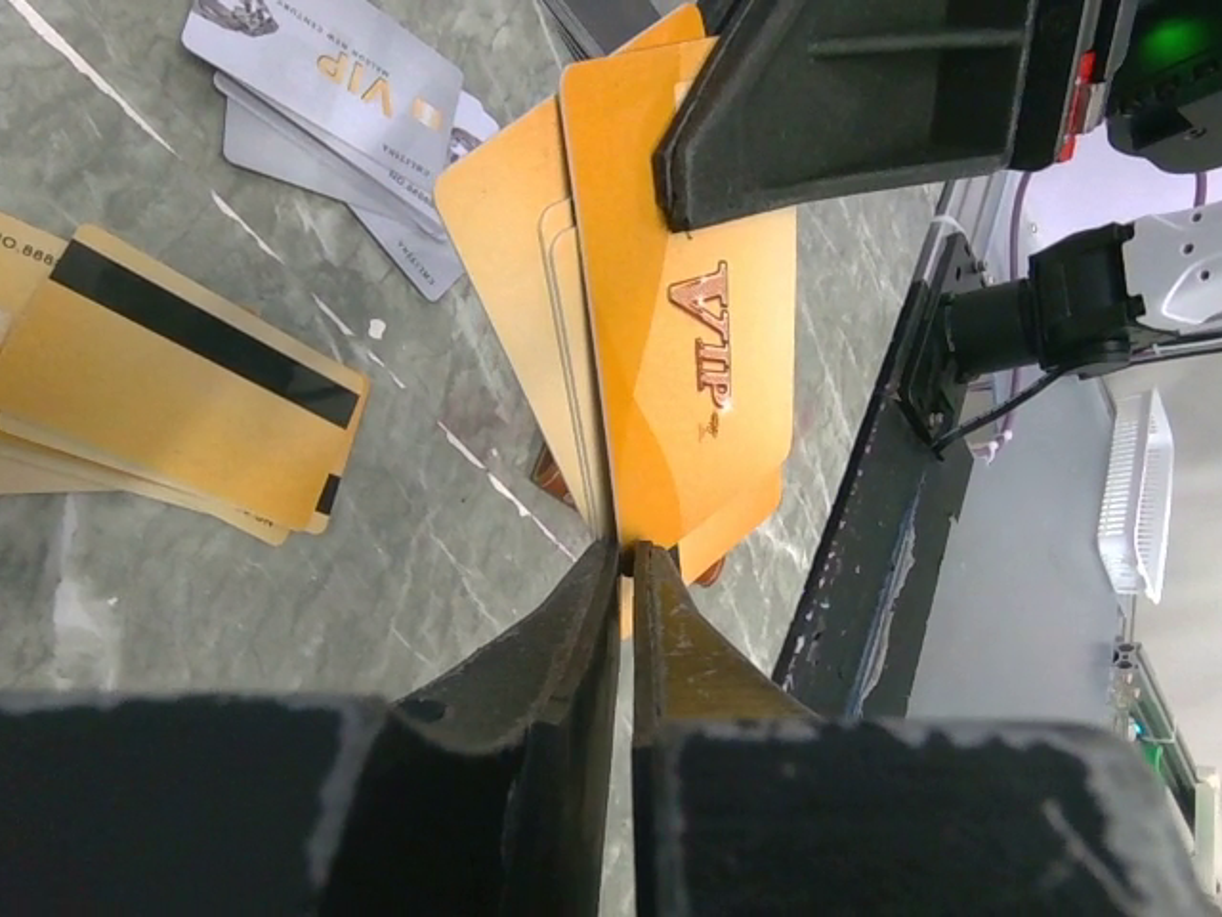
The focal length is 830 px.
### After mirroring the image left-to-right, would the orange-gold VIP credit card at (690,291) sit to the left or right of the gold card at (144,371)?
Left.

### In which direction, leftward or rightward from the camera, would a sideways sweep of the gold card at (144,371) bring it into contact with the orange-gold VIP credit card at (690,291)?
Rightward.

